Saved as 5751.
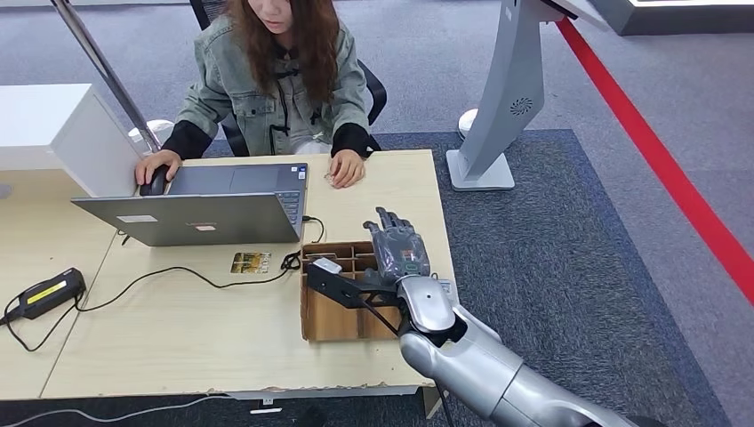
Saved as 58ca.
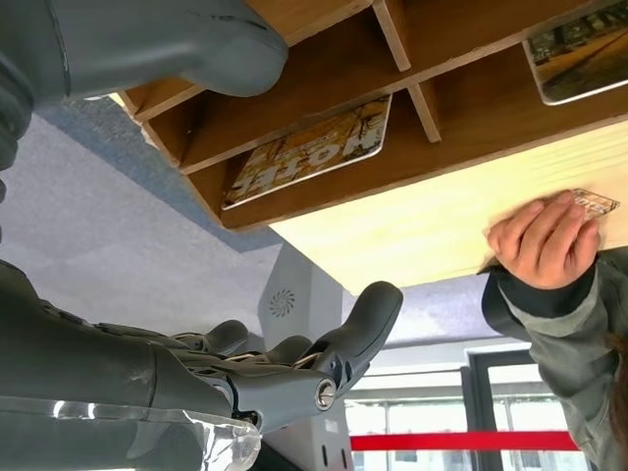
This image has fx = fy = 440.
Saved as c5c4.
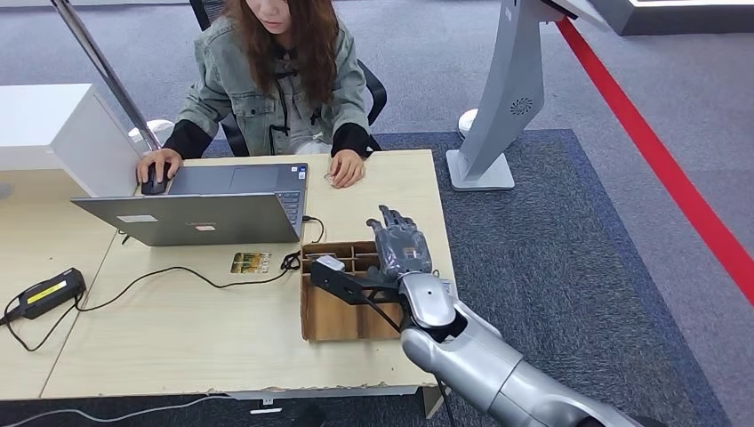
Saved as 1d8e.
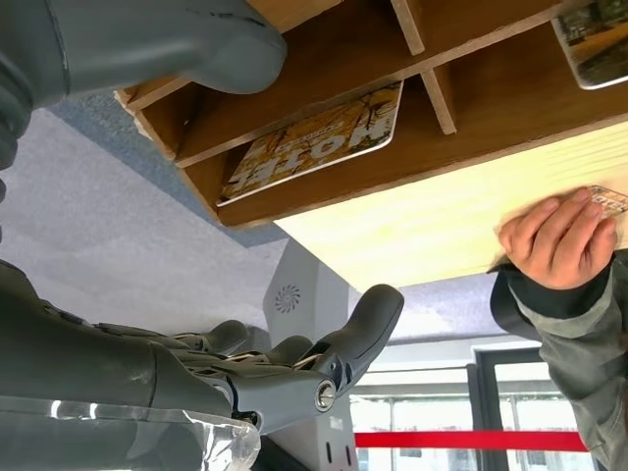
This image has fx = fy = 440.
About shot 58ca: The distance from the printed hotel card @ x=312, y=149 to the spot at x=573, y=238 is three hundred ninety-four millimetres.
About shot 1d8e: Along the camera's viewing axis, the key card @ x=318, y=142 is one hundred forty-one millimetres out.
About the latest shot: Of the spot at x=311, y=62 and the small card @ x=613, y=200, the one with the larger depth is the small card @ x=613, y=200.
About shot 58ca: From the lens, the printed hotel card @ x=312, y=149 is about one hundred fifty-six millimetres away.
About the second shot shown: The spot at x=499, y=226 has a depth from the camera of five hundred millimetres.
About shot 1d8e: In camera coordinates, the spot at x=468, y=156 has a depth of one hundred fifty-five millimetres.
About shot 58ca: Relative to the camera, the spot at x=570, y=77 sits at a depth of one hundred eleven millimetres.
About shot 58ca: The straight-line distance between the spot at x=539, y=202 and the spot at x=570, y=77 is three hundred eighty-two millimetres.
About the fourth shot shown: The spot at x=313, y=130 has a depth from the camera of one hundred fifty-two millimetres.
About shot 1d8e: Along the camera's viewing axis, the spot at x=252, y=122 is one hundred seventy-five millimetres out.
